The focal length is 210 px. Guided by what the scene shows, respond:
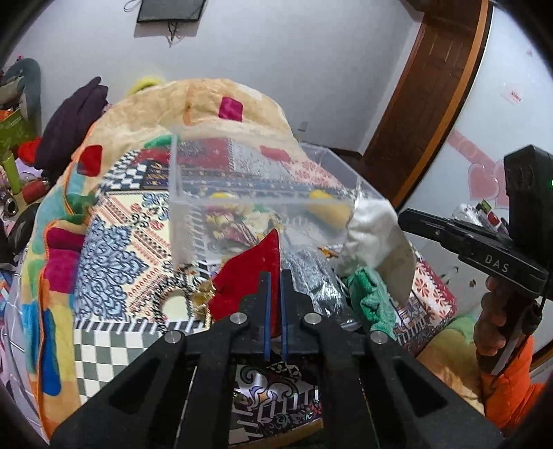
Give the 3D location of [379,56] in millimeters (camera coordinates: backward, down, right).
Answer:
(-1347, -1562, 956)

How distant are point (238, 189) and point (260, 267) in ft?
0.605

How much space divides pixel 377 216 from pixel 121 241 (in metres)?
0.248

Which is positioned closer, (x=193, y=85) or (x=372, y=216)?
(x=372, y=216)

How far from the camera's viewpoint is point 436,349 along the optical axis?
0.167 meters

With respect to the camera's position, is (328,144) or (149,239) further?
(328,144)

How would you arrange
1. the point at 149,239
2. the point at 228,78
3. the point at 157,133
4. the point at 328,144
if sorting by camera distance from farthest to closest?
the point at 328,144
the point at 228,78
the point at 157,133
the point at 149,239

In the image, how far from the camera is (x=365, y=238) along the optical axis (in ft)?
0.566

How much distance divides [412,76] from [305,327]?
7.750 ft

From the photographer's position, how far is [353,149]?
2.184 meters

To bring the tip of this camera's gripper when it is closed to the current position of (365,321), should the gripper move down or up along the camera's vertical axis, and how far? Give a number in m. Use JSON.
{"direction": "down", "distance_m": 0.040}

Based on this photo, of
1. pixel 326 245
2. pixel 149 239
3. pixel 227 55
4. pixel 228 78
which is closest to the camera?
pixel 149 239

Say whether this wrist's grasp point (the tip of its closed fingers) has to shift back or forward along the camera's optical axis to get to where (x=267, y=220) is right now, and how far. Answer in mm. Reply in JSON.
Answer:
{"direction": "forward", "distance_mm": 45}

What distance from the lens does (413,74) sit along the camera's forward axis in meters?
1.356

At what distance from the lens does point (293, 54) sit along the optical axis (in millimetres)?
1192

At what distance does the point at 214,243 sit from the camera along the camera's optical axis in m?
0.173

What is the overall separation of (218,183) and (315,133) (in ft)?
5.867

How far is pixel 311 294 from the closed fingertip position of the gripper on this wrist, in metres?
0.040

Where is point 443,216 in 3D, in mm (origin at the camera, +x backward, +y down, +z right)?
(-974, -43, 979)

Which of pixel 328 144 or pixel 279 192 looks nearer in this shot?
pixel 279 192

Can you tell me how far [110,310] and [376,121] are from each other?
8.046 ft

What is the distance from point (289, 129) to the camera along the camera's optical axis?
0.770m

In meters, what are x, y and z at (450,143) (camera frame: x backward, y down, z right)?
(-0.859, -0.465, 1.004)

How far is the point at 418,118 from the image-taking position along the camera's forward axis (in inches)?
57.82

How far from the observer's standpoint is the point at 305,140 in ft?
6.132

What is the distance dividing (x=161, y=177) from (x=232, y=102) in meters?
0.478

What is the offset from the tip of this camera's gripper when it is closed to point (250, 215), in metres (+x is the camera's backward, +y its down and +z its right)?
(-0.033, -0.041, -0.020)
